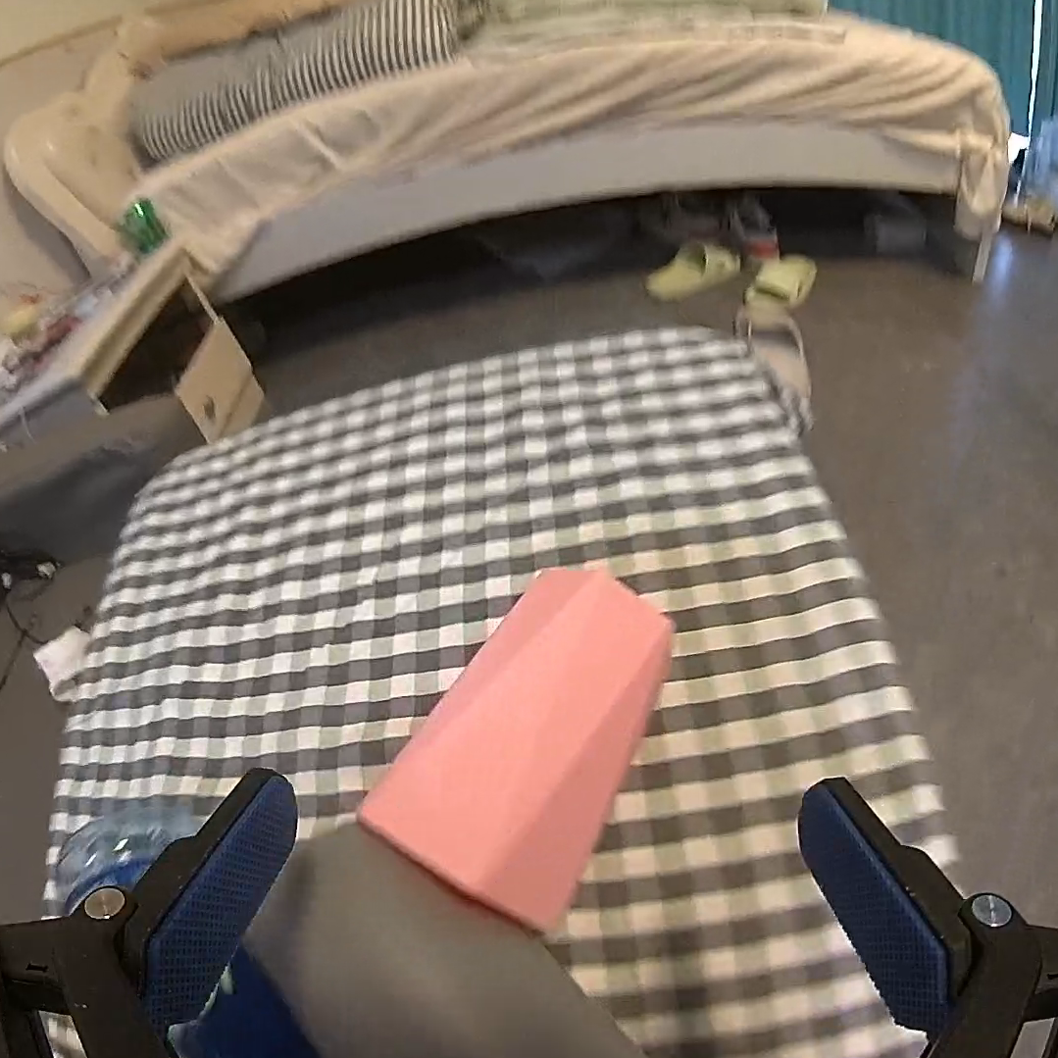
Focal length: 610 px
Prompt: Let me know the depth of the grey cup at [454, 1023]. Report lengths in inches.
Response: 4.3 inches.

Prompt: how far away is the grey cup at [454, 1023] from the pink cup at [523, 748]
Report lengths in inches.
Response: 2.8 inches.

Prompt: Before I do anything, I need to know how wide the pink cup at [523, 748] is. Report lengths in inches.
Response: 2.1 inches.

